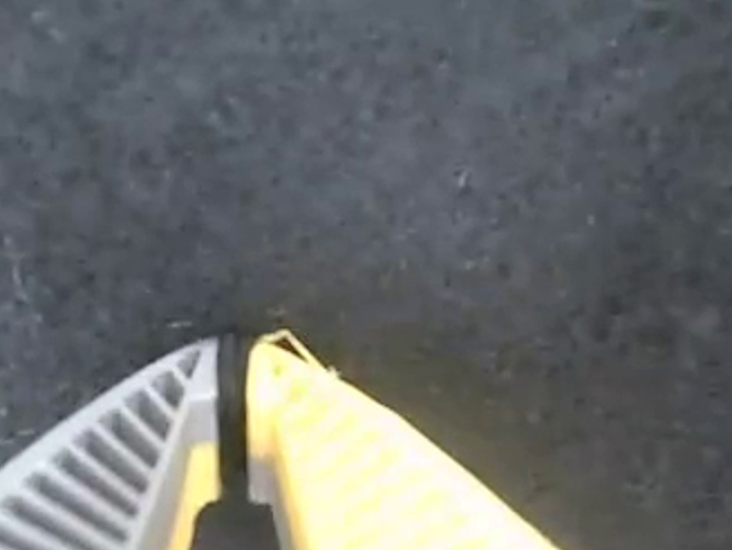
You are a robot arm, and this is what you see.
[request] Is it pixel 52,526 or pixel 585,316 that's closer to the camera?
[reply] Pixel 52,526
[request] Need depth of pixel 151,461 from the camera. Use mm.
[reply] 102 mm
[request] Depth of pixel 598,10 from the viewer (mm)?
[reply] 97 mm
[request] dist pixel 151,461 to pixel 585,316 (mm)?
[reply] 49 mm
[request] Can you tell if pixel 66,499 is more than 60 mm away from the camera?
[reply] Yes
